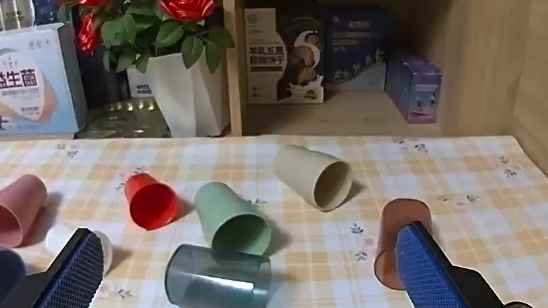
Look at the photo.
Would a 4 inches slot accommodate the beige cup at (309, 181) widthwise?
yes
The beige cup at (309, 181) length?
4.4 inches
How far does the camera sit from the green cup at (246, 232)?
18.6 inches
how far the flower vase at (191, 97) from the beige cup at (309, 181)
11.4 inches
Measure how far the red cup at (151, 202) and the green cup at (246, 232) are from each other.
5.2 inches
